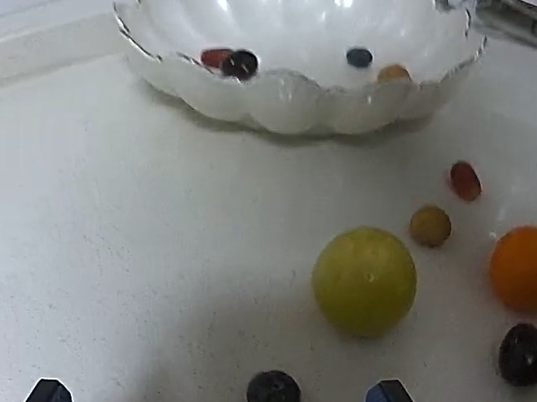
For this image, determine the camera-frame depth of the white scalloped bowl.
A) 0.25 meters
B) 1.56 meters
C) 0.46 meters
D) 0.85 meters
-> C
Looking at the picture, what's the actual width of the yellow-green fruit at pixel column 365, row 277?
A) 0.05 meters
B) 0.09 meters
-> A
